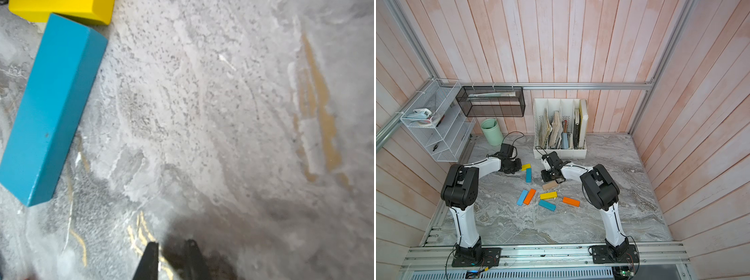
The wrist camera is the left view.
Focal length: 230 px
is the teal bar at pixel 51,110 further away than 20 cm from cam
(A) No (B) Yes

(A) No

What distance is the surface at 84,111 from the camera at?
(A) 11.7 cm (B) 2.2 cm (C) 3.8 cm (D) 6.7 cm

(A) 11.7 cm

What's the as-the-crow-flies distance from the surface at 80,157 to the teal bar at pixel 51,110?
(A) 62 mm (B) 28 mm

(B) 28 mm

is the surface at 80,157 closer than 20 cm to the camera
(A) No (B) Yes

(B) Yes

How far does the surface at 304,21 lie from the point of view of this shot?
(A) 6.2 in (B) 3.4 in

(B) 3.4 in

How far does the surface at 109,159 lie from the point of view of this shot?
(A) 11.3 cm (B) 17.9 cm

(A) 11.3 cm

